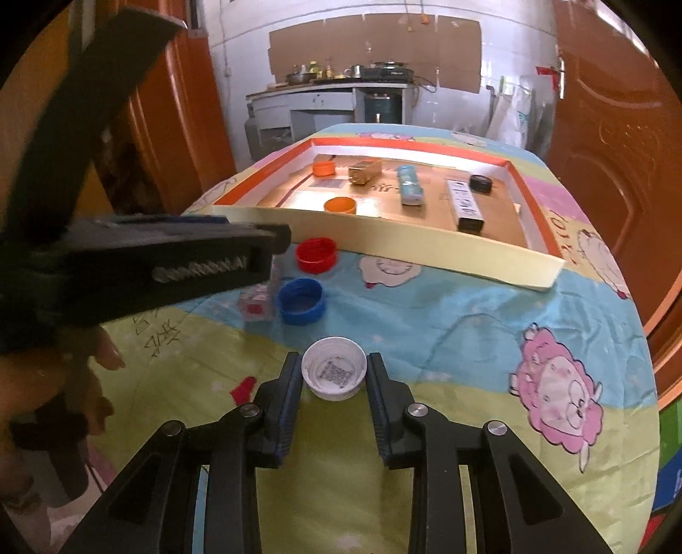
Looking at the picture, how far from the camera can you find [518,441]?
55mm

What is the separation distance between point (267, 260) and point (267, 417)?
5.5 cm

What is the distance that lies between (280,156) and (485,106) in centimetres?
201.9

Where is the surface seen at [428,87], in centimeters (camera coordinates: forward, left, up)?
(144.3, -69.3, 154.0)

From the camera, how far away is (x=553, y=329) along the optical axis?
13.1 cm

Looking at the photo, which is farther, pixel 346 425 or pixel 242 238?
pixel 346 425

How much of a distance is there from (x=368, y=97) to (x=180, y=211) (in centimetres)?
169.5

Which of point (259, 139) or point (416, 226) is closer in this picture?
point (416, 226)

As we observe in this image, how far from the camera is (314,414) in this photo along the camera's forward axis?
0.119m

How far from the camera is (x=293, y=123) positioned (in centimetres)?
166.6

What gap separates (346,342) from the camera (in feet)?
0.401

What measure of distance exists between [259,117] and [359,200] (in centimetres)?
201.7

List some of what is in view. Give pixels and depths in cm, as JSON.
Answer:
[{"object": "white bottle cap", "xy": [335, 375], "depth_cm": 11.7}, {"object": "blue cap", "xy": [301, 301], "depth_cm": 16.6}, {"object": "floral box", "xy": [256, 305], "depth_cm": 15.4}]

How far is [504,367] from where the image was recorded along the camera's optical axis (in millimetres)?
122

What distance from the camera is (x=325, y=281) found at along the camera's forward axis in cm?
18.2

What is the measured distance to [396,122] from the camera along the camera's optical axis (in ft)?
4.858

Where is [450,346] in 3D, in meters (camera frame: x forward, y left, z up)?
(0.137, -0.065, -0.031)

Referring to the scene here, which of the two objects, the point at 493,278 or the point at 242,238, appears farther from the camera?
the point at 493,278
